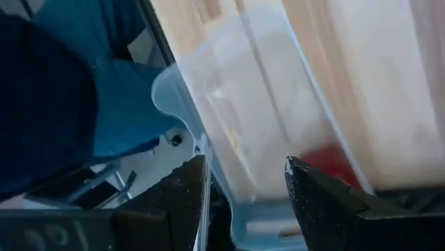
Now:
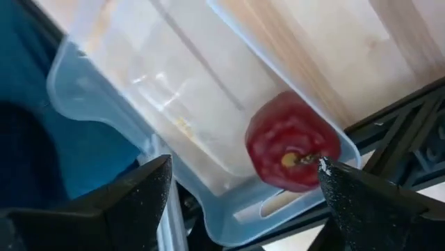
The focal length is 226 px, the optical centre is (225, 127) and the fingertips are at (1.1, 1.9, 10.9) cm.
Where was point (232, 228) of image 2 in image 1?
[249, 237]
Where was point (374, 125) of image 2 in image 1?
[399, 196]
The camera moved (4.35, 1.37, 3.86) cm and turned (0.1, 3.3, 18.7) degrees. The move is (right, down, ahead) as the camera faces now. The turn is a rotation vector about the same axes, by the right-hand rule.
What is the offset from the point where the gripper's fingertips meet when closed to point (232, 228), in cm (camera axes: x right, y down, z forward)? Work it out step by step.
Match in image 1: (249, 237)
Lens distortion: small
Corrected for the turn = (249, 237) rotated by (-0.1, -3.3, -18.7) degrees = (270, 225)
Parallax in x = 270 - 232 = 38 px
Pixels from centre = 270 - 225 = 45 px
Depth = (focal length * move right - pixels from centre * move ahead) / parallax = (226 * 4.35 - 45 * 3.86) / 38 = (983.1 - 173.7) / 38 = 809.4 / 38 = 21.3 cm
Right of the camera = (x - centre x) * depth / focal length = (232 - 225) * 21.3 / 226 = 0.7 cm
Down from the camera = (y - centre y) * depth / focal length = (228 - 127) * 21.3 / 226 = 9.5 cm
Offset = (right, down, depth) - fingertips = (0.7, 9.5, 21.3) - (1.1, 1.9, 10.9) = (-0.4, 7.6, 10.4) cm
Between the fingers? no
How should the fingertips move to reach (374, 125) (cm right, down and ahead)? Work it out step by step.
Match in image 1: (399, 196)
Lens distortion: small
Corrected for the turn = (399, 196) rotated by (-0.1, -3.3, -18.7) degrees = (392, 139)
Parallax in x = 392 - 374 = 18 px
Pixels from centre = 392 - 225 = 167 px
Depth = (focal length * move right - pixels from centre * move ahead) / parallax = (226 * 4.35 - 167 * 3.86) / 18 = (983.1 - 644.62) / 18 = 338.48 / 18 = 18.8 cm
Right of the camera = (x - centre x) * depth / focal length = (374 - 225) * 18.8 / 226 = 12.4 cm
Down from the camera = (y - centre y) * depth / focal length = (125 - 127) * 18.8 / 226 = -0.2 cm
Offset = (right, down, depth) - fingertips = (12.4, -0.2, 18.8) - (1.1, 1.9, 10.9) = (11.3, -2.1, 7.9) cm
Between the fingers? no
